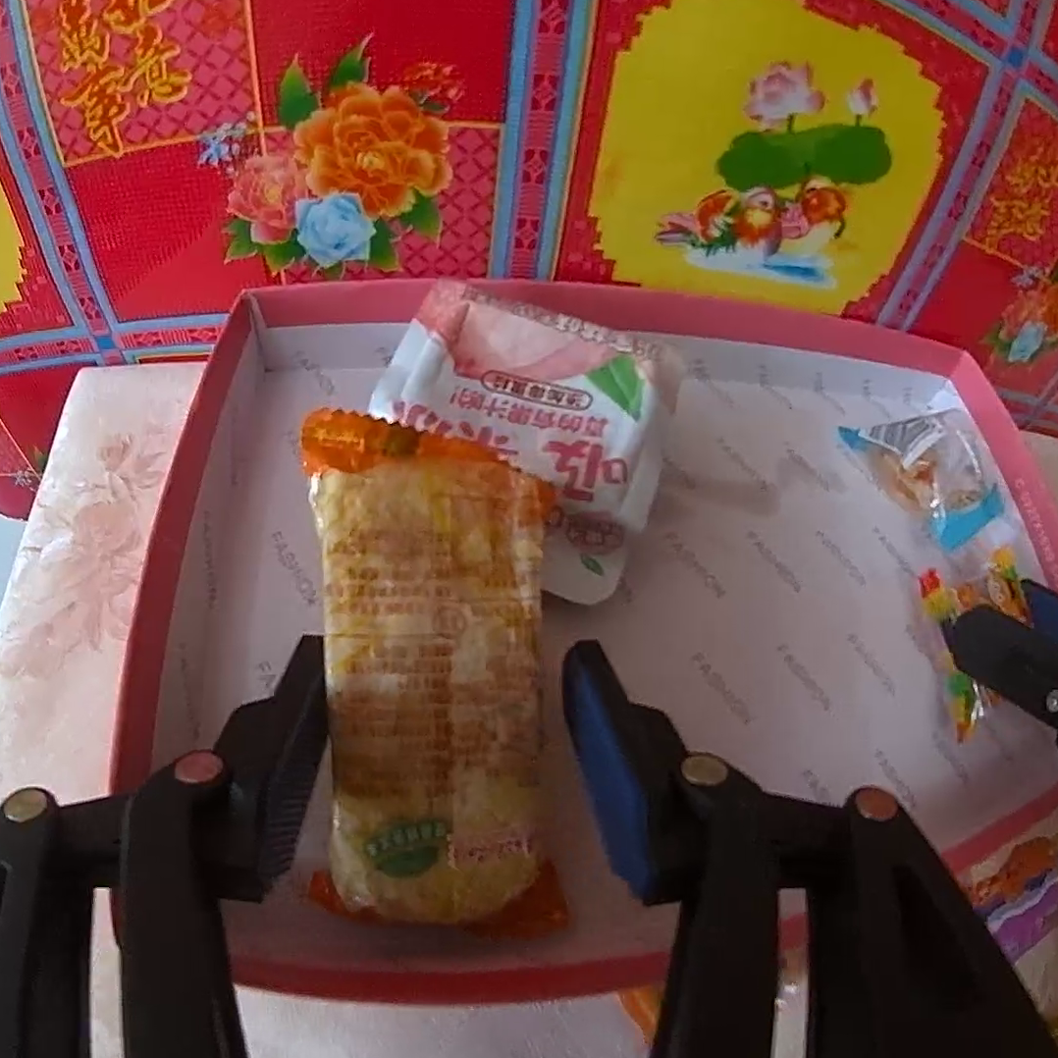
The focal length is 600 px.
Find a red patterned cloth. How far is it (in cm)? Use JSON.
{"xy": [471, 26], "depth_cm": 11.1}
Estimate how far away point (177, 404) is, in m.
0.180
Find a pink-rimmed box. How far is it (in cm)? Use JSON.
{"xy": [177, 516], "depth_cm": 12.7}
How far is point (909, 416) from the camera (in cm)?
18.7
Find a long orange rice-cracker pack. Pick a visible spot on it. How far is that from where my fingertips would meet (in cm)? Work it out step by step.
Where the fingertips would meet: pixel (443, 651), depth ≈ 13.1 cm
Long orange rice-cracker pack: pixel (432, 683), depth ≈ 10.0 cm
Forward = object depth - fingertip depth = 10.0 - 13.1 = -3.1 cm
Right of the fingertips ≈ -0.2 cm
Down from the fingertips ≈ -0.2 cm
Total distance = sqrt(forward^2 + right^2 + down^2) = sqrt((-3.1)^2 + (-0.2)^2 + (-0.2)^2) = 3.1 cm
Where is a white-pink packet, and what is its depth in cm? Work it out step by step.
Position in the image: (540, 438)
Edge pixels: (387, 365), (656, 494)
Size in pixels = sqrt((656 - 387)^2 + (494 - 365)^2) = 298 px
Actual size ≈ 6.9 cm
Distance from the camera = focal length * actual size / size in pixels = 600 * 6.9 / 298 = 13.9 cm
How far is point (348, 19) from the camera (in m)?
0.109
